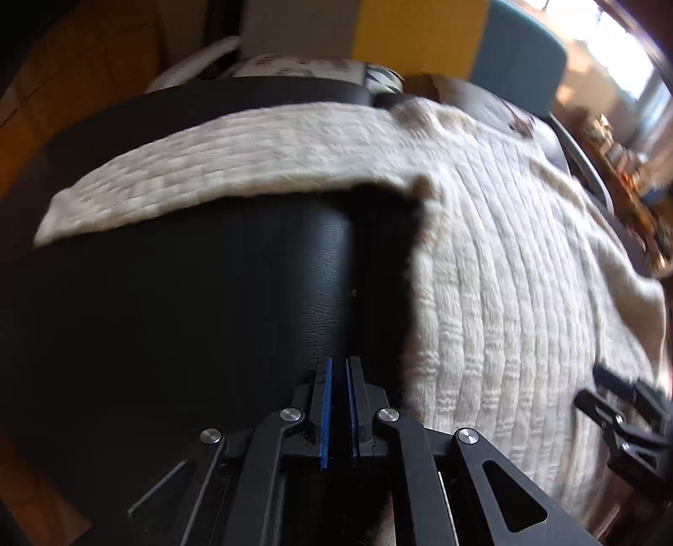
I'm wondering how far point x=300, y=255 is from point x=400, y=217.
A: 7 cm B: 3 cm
A
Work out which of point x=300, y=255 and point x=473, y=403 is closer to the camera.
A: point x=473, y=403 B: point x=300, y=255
A
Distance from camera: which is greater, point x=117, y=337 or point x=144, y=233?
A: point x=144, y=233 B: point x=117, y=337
A
